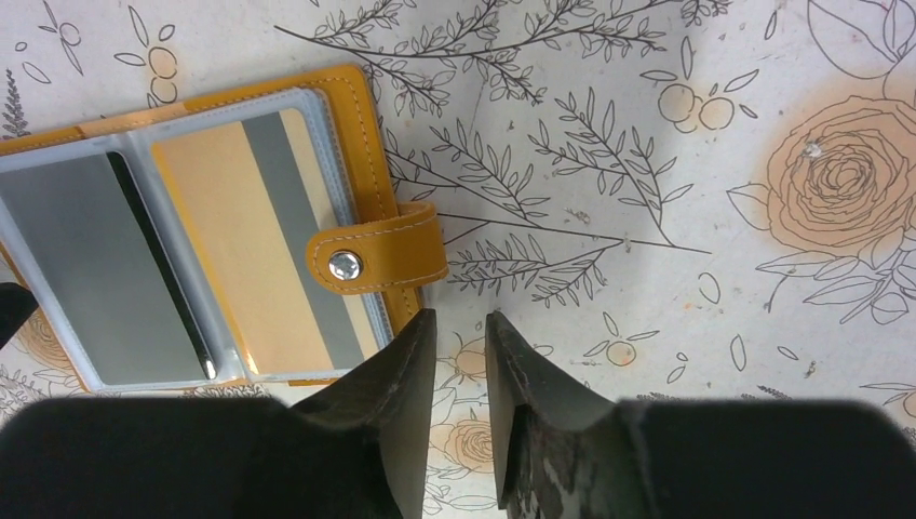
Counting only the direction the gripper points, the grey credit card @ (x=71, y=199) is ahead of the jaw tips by 3.3 cm.
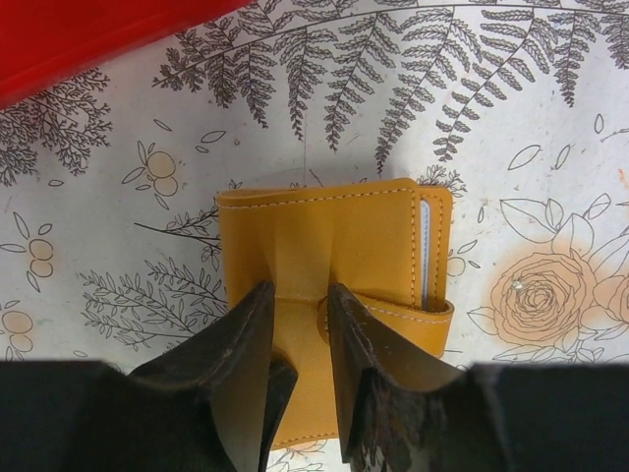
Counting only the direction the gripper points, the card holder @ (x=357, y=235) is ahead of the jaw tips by 1.3 cm.
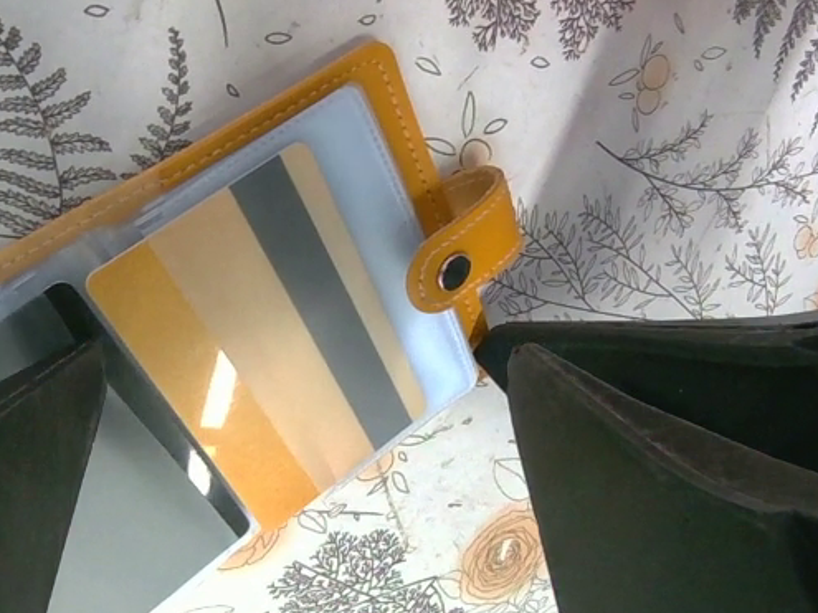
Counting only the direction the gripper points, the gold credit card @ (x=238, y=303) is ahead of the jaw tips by 1.2 cm.
